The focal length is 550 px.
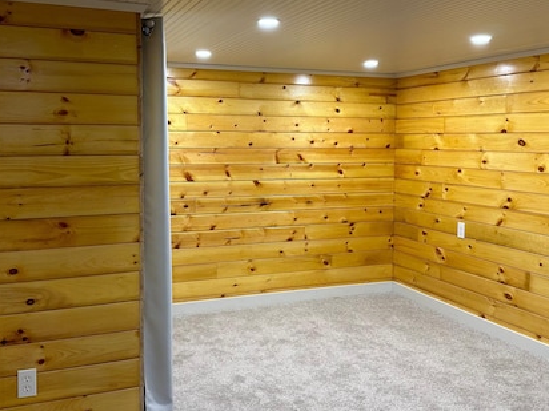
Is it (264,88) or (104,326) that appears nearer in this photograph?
(104,326)

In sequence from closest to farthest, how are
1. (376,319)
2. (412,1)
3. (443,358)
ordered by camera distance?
(412,1) < (443,358) < (376,319)

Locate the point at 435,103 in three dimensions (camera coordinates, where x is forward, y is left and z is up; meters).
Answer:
(4.50, -1.32, 0.85)

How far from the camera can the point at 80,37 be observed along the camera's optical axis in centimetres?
238

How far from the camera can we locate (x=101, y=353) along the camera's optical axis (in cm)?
256

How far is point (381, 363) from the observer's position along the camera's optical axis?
3.51 meters

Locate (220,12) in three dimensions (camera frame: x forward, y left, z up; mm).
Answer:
(2580, 254, 911)

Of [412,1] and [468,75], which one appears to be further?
[468,75]

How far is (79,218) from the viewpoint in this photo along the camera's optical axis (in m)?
2.46

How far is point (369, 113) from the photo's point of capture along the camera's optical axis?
491 centimetres

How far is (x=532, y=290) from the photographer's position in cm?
368

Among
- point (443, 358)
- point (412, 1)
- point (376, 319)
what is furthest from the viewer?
point (376, 319)

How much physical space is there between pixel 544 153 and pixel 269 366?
2.21 metres

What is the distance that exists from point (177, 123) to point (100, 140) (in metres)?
1.89

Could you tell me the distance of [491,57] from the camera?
151 inches

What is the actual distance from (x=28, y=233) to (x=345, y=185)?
3.05m

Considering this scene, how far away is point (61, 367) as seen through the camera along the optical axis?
2.49 m

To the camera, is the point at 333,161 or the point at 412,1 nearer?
the point at 412,1

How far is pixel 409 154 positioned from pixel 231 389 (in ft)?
8.74

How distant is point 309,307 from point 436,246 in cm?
117

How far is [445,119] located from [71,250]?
310 centimetres

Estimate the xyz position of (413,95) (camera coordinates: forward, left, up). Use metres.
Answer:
(4.77, -1.21, 0.96)

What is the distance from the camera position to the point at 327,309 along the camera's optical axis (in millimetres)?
4618
